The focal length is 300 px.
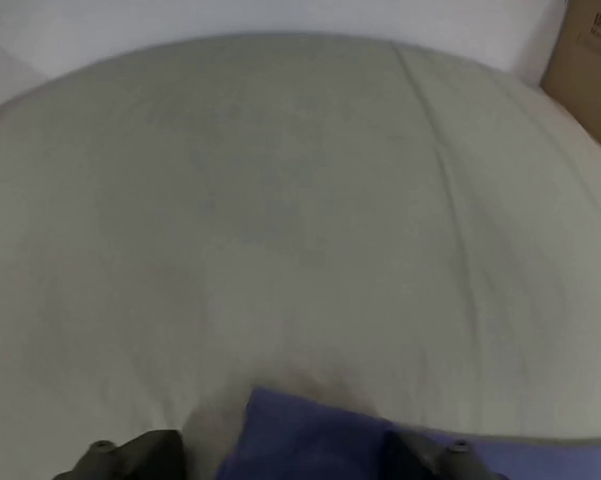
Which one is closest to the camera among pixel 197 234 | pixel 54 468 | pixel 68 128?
pixel 54 468

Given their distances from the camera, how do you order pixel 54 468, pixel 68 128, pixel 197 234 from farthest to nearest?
1. pixel 68 128
2. pixel 197 234
3. pixel 54 468

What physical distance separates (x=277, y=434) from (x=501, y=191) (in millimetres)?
219

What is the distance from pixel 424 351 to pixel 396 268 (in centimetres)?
4.3

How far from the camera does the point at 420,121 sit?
25.2 cm

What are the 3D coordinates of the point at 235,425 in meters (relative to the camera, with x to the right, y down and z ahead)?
(-0.023, 0.065, 0.090)

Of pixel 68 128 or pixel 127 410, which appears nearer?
pixel 127 410

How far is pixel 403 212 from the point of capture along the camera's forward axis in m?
0.167

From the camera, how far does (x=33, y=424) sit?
7.7 cm

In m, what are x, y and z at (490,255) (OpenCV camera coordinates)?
(0.109, 0.004, 0.151)

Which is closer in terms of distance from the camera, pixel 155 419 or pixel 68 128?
pixel 155 419

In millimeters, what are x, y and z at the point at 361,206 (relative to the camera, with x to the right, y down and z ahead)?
(34, -20, 168)

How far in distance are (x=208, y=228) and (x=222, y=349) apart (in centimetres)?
6.7

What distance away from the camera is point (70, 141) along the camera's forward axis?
0.761 ft

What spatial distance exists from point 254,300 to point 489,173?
206 mm

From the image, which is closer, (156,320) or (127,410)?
(127,410)

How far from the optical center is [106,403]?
3.52 inches

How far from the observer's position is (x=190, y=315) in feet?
0.388

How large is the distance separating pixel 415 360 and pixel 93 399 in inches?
5.31

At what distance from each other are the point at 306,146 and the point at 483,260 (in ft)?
0.442

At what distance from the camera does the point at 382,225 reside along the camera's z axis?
159 millimetres

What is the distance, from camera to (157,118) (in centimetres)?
24.2

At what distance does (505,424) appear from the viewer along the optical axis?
0.297ft
